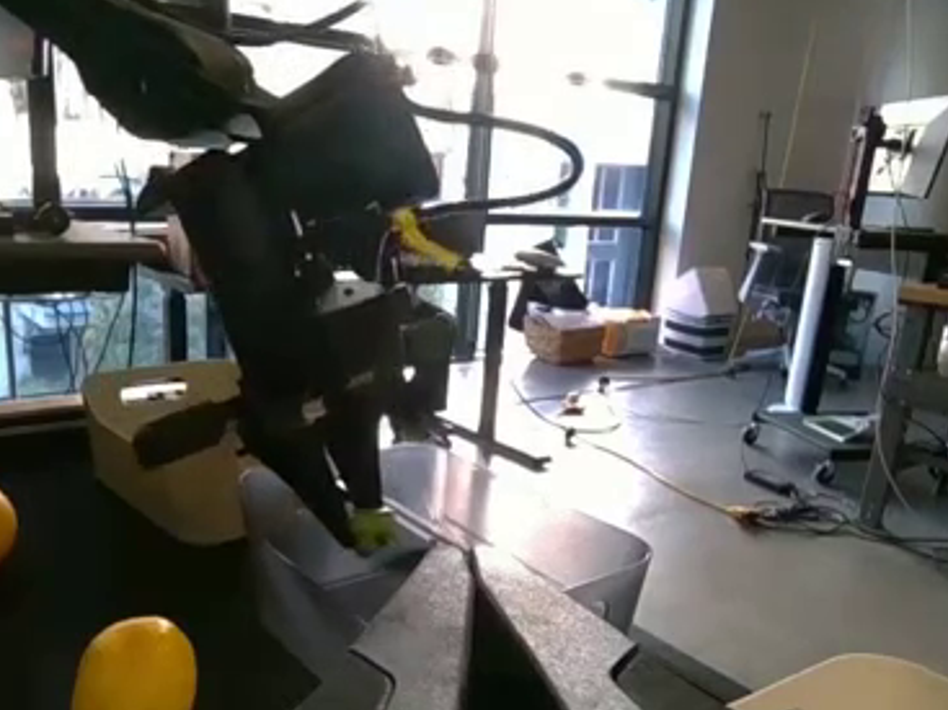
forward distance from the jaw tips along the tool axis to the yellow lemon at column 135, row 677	20 centimeters
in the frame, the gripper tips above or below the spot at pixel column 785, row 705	above
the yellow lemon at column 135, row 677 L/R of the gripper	left
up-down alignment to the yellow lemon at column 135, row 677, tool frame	down 16 centimeters
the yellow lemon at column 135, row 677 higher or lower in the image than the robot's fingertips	lower
